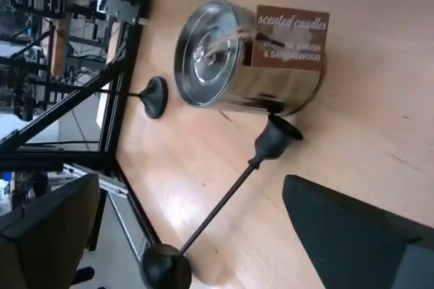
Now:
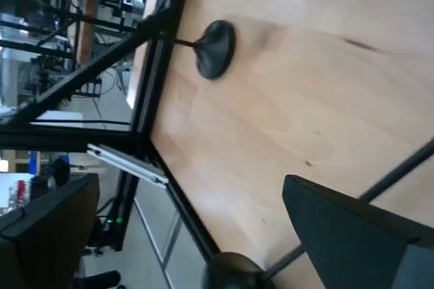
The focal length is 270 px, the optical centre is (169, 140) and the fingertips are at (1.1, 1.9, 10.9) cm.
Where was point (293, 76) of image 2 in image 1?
[197, 127]
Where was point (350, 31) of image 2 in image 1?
[223, 108]
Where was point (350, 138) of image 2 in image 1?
[221, 171]
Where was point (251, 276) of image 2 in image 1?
[169, 257]
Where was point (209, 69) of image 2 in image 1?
[152, 112]
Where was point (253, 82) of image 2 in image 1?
[177, 126]
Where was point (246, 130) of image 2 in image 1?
[174, 159]
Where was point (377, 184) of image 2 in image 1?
[223, 200]
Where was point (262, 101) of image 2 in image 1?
[182, 140]
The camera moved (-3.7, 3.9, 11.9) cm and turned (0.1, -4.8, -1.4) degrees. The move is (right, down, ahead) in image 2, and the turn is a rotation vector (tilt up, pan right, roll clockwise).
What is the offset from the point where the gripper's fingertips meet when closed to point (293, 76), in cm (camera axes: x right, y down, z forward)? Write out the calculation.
In image 1: (197, 127)
Lens distortion: small
Corrected for the turn = (197, 127) rotated by (-0.1, 4.8, 1.4) degrees = (220, 128)
Parallax in x = 220 - 293 = -73 px
Pixels from centre = 220 - 169 = 51 px
Depth = (focal length * move right - pixels from centre * move ahead) / parallax = (270 * (-3.7) - 51 * 11.9) / (-73) = (-999 - 606.9) / (-73) = -1605.9 / (-73) = 22.0 cm
Right of the camera = (x - centre x) * depth / focal length = (293 - 169) * 22.0 / 270 = 10.1 cm
Down from the camera = (y - centre y) * depth / focal length = (76 - 140) * 22.0 / 270 = -5.2 cm
From the fingertips = (right, down, depth) - fingertips = (10.1, -5.2, 22.0) - (1.1, 1.9, 10.9) = (9.0, -7.1, 11.1) cm
Between the fingers? no
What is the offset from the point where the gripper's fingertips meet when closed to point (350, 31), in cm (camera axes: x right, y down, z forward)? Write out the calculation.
In image 1: (223, 108)
Lens distortion: small
Corrected for the turn = (223, 108) rotated by (-0.1, 4.8, 1.4) degrees = (248, 109)
Parallax in x = 248 - 350 = -102 px
Pixels from centre = 248 - 169 = 79 px
Depth = (focal length * move right - pixels from centre * move ahead) / parallax = (270 * (-3.7) - 79 * 11.9) / (-102) = (-999 - 940.1) / (-102) = -1939.1 / (-102) = 19.0 cm
Right of the camera: about 12.9 cm
Down from the camera: about -7.8 cm
From the fingertips = (right, down, depth) - fingertips = (12.9, -7.8, 19.0) - (1.1, 1.9, 10.9) = (11.8, -9.7, 8.1) cm
Between the fingers? no
